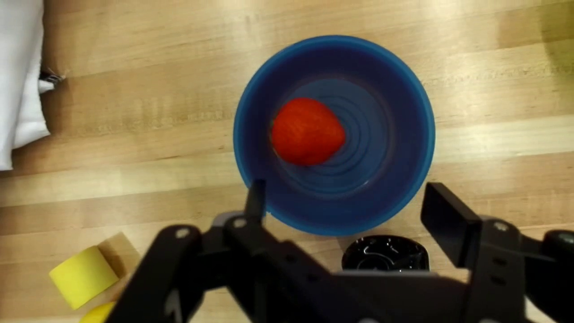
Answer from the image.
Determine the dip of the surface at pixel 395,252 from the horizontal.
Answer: about 18 deg
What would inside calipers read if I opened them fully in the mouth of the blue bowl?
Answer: about 4 inches
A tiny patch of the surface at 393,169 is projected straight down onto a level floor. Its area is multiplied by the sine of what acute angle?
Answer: about 14 deg
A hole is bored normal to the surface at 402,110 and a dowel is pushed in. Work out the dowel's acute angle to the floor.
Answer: about 15 deg
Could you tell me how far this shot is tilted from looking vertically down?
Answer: about 10 deg
